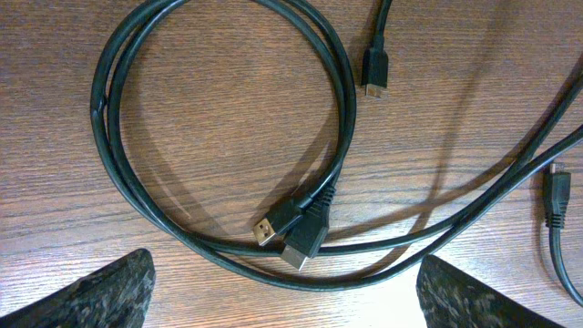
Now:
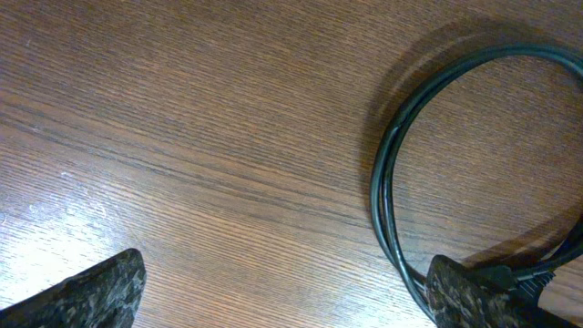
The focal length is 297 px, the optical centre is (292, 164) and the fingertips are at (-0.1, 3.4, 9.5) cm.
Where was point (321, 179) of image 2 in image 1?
[75, 189]
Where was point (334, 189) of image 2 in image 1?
[94, 193]
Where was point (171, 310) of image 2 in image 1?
out of view
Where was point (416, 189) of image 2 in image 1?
[174, 160]
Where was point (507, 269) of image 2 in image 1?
[291, 201]
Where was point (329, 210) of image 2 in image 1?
[100, 215]
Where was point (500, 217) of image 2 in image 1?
[269, 154]
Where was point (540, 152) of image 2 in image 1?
[272, 80]
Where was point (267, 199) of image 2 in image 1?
[31, 230]
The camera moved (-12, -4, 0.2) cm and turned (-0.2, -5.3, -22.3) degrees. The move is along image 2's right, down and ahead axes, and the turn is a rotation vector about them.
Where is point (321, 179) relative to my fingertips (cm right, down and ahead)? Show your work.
In image 1: (75, 189)
Lens distortion: small
Without the rotation = (75, 189) rotated by (0.2, 5.3, 22.3) degrees = (120, 112)
Disparity in x = 120 - 321 = -201 px
Pixels from centre = 120 - 292 = -172 px
Depth = (focal length * move right - pixels from centre * move ahead) / disparity = (297 * (-12) - (-172) * 0.2) / (-201) = (-3564 - (-34.4)) / (-201) = -3529.6 / (-201) = 17.6 cm
Right of the camera = (x - centre x) * depth / focal length = (321 - 292) * 17.6 / 297 = 1.7 cm
Down from the camera = (y - centre y) * depth / focal length = (179 - 164) * 17.6 / 297 = 0.9 cm
Offset = (right, down, depth) - fingertips = (1.7, 0.9, 17.6) - (-0.1, 3.4, 9.5) = (1.8, -2.5, 8.1) cm
Is that point where the fingertips would close? no
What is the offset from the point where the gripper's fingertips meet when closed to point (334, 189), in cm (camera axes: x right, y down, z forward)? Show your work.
In image 1: (94, 193)
Lens distortion: small
Without the rotation = (94, 193) rotated by (0.2, 5.3, 22.3) degrees = (135, 122)
Disparity in x = 135 - 334 = -199 px
Pixels from centre = 135 - 292 = -157 px
Depth = (focal length * move right - pixels from centre * move ahead) / disparity = (297 * (-12) - (-157) * 0.2) / (-199) = (-3564 - (-31.4)) / (-199) = -3532.6 / (-199) = 17.8 cm
Right of the camera = (x - centre x) * depth / focal length = (334 - 292) * 17.8 / 297 = 2.5 cm
Down from the camera = (y - centre y) * depth / focal length = (189 - 164) * 17.8 / 297 = 1.5 cm
Offset = (right, down, depth) - fingertips = (2.5, 1.5, 17.8) - (-0.1, 3.4, 9.5) = (2.6, -1.9, 8.3) cm
Is that point where the fingertips would close? no
